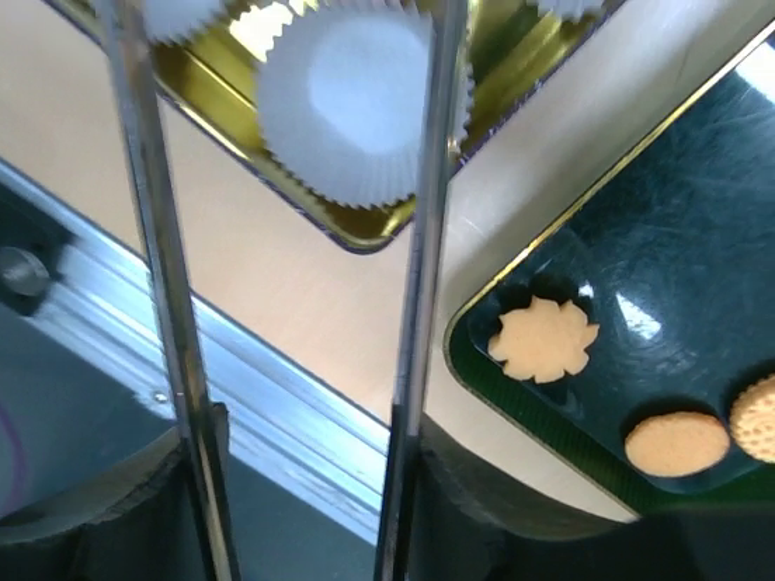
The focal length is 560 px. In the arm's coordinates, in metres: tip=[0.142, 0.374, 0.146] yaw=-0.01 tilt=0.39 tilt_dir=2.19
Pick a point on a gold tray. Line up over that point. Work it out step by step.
Gold tray: at (517, 45)
Spot straight below the gripper: (381, 242)
Gap right in the image ≈ 0.046 m
Gap up in the image ≈ 0.080 m
Image right, in the arm's axes = (cos(yaw), sin(yaw)) = (cos(-0.01), sin(-0.01)) = (1.000, -0.010)
Image up, in the arm's axes = (-sin(yaw), cos(yaw)) = (0.010, 1.000)
Move = gap right × image right + gap up × image up = 0.046 × (1.000, -0.010) + 0.080 × (0.010, 1.000) = (0.047, 0.080) m
New position = tip + move = (0.142, 0.374) + (0.047, 0.080) = (0.189, 0.454) m
Distance to move = √(0.047² + 0.080²) = 0.093 m
Lined up to begin with (within 0.02 m)? 0.093 ≥ 0.02, so no
